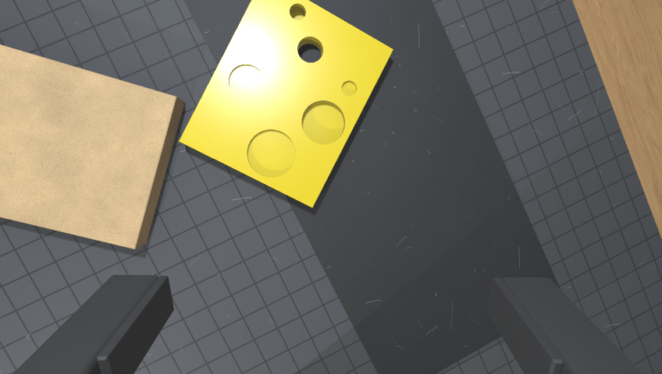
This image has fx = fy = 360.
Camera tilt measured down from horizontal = 83 degrees
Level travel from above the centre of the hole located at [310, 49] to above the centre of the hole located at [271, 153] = 12 cm
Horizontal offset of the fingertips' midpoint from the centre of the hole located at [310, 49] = 16 cm
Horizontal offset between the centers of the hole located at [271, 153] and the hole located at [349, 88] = 11 cm
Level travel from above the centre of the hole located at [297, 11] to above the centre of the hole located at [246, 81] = 9 cm
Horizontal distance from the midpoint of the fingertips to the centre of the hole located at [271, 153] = 6 cm
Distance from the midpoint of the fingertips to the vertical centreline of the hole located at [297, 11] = 20 cm
